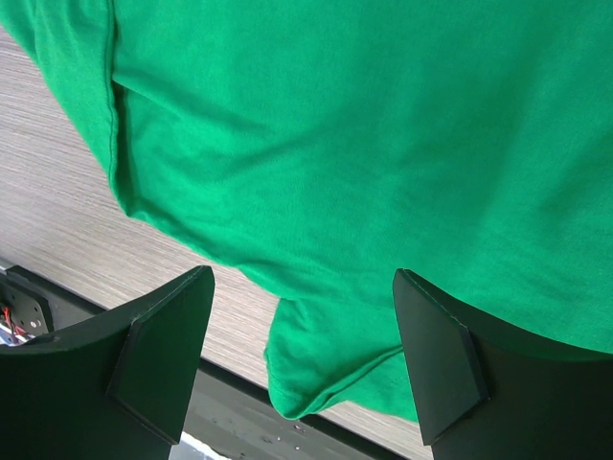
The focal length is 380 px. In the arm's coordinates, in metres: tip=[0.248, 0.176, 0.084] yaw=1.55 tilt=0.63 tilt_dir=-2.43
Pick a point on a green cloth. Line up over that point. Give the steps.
Green cloth: pixel (327, 146)
Spot straight below the gripper: (360, 214)
Error right in the image ≈ -0.021 m
Error up in the image ≈ 0.036 m
Image right, in the arm's axes = (cos(yaw), sin(yaw)) = (cos(1.55), sin(1.55)) = (0.021, 1.000)
Image up, in the arm's axes = (-sin(yaw), cos(yaw)) = (-1.000, 0.021)
Move = error right * image right + error up * image up = -0.021 * (0.021, 1.000) + 0.036 * (-1.000, 0.021) = (-0.036, -0.020) m
New position = tip + move = (0.248, 0.176) + (-0.036, -0.020) = (0.212, 0.156) m
Length of the move = sqrt((-0.036)^2 + (-0.020)^2) = 0.041 m
Lined up before the move (within 0.02 m)? 0.041 >= 0.02, so no
